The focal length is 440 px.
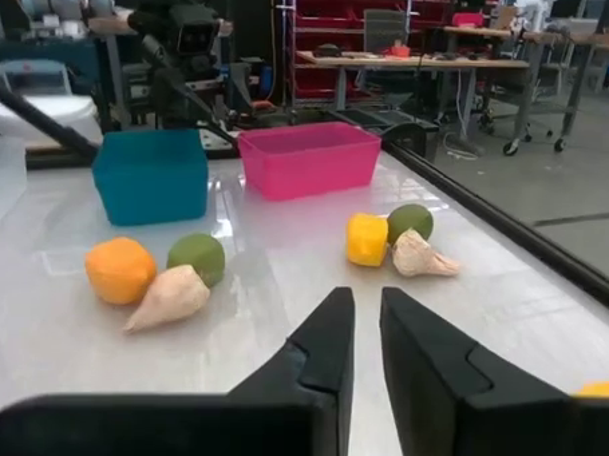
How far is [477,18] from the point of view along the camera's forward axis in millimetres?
3702

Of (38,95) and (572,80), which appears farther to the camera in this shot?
(572,80)

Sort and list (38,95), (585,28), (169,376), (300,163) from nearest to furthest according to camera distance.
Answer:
(169,376) < (300,163) < (38,95) < (585,28)

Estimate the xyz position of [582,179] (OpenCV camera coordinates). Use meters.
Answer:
(2.046, -0.354, 3.064)

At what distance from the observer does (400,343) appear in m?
0.084

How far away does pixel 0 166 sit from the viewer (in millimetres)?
516

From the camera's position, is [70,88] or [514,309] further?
[70,88]

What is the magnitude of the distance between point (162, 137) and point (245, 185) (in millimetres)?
139

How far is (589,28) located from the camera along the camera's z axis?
3291mm

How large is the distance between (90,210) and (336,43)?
11.385 ft

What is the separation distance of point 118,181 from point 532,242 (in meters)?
0.454

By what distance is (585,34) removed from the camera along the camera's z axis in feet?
10.691

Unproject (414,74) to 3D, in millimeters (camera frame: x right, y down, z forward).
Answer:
(1008, -1407, 3919)

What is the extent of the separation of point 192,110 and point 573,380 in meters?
0.457

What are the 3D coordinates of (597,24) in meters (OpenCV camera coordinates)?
(2.311, -1.605, 3.269)

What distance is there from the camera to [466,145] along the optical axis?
369.2cm

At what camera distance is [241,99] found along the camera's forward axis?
548 mm

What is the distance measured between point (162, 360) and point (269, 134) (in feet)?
1.366

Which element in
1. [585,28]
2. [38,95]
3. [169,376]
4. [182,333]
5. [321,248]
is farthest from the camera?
[585,28]

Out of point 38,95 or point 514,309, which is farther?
point 38,95

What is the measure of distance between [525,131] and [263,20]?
2517mm

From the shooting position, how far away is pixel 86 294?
390mm

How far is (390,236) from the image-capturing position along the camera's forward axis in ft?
1.459
